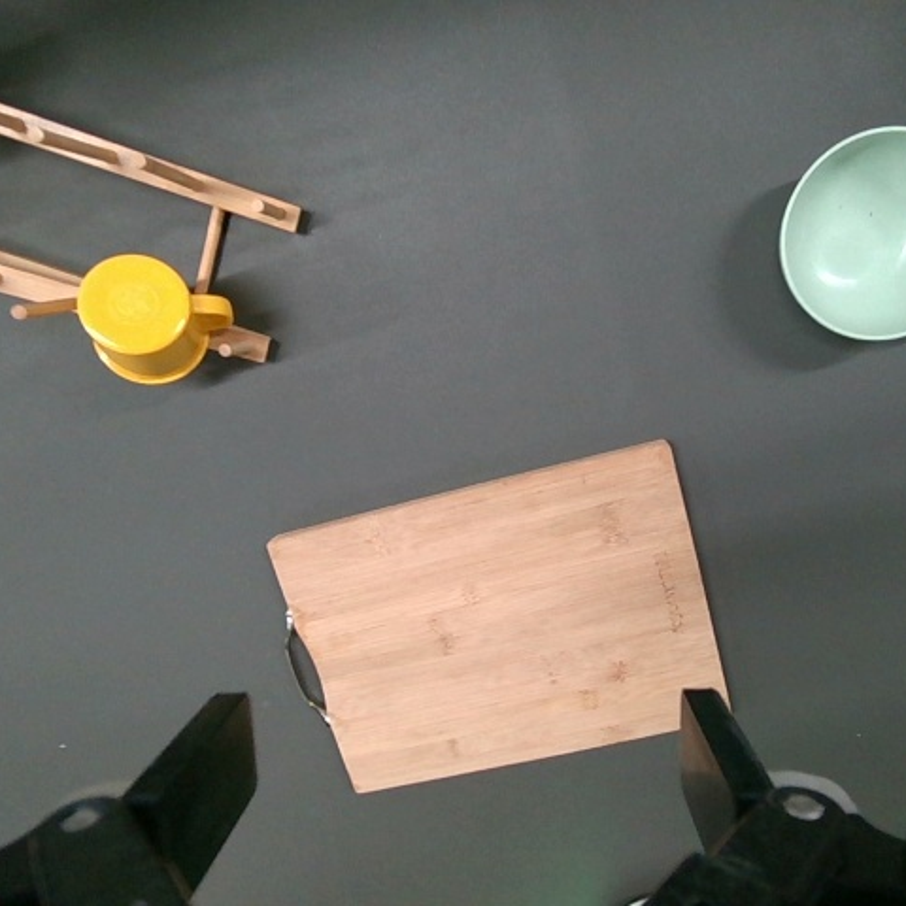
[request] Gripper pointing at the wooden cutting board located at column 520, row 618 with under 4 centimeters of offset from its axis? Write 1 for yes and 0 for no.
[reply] 0
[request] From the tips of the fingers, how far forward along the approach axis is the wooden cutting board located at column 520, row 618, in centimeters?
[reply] 41.8 centimeters
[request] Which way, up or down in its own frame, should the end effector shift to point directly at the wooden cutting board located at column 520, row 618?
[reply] down
